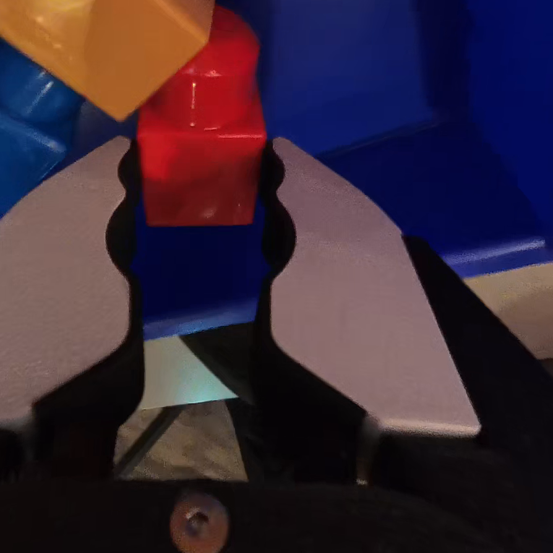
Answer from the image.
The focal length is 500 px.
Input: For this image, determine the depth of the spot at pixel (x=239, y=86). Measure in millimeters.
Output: 107 millimeters
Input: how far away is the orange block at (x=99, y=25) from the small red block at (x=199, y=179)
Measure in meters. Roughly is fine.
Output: 0.05 meters
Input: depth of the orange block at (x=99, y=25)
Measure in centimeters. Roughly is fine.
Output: 9 centimeters
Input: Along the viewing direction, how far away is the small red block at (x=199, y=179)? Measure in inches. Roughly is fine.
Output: 5 inches
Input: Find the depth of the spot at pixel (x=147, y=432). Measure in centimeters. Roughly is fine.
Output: 203 centimeters
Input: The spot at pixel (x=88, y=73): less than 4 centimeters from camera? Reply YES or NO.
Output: NO
